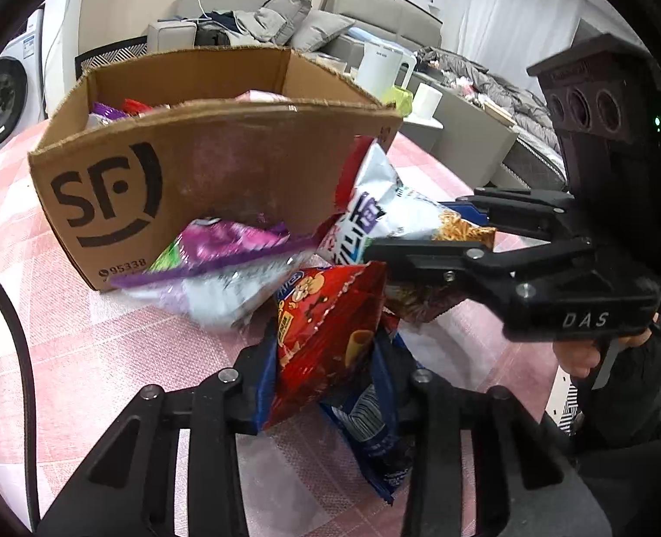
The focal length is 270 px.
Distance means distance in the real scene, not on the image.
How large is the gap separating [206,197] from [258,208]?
34 mm

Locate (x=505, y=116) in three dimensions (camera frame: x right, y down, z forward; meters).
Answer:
(0.828, -0.701, 0.898)

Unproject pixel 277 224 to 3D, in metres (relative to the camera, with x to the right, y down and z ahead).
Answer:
(-0.034, -0.028, 0.166)

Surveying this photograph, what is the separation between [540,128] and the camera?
4.387 feet

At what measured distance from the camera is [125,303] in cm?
12.8

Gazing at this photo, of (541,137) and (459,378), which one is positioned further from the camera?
(541,137)

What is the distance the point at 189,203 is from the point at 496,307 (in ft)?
0.456

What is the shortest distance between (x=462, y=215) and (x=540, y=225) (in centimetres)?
5.2

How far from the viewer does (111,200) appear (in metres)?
0.086

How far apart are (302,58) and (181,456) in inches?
12.07

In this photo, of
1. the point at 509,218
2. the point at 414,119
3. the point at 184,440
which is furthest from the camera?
the point at 414,119

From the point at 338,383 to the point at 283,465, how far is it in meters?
0.059

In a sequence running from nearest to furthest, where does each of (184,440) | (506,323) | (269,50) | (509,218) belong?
1. (506,323)
2. (184,440)
3. (509,218)
4. (269,50)

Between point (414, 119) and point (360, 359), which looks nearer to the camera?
point (360, 359)

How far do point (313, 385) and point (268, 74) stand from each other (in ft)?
0.877

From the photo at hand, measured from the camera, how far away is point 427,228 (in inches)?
4.17

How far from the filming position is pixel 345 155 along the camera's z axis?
146 millimetres

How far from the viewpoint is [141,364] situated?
11.1cm

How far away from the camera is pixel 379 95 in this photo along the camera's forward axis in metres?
0.872

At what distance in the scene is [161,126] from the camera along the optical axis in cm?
7.7

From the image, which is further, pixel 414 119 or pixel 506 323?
pixel 414 119

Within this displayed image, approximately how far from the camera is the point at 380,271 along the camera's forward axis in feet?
0.288

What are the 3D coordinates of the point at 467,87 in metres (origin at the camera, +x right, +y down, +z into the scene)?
(0.695, -0.899, 0.980)
